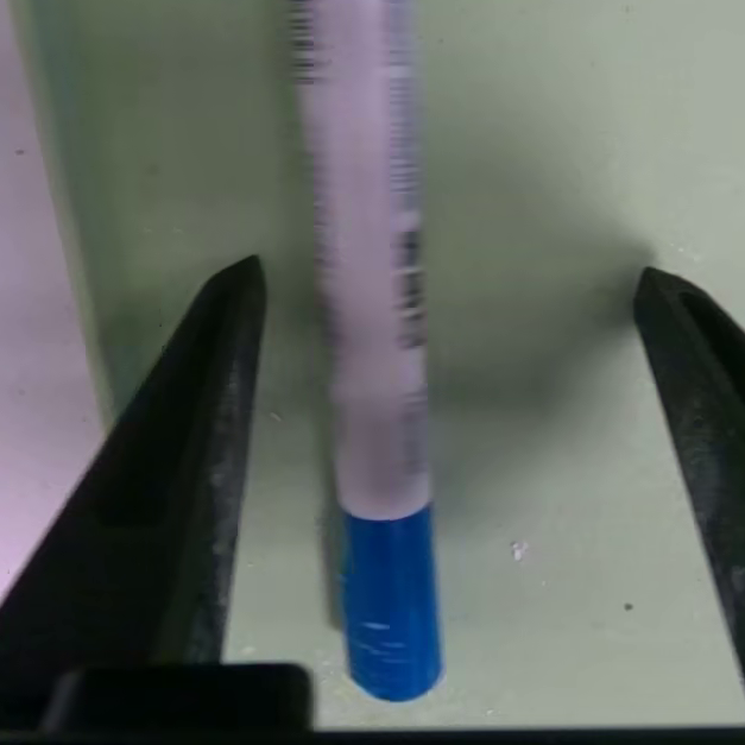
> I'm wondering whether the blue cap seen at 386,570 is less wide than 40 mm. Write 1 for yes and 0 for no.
1
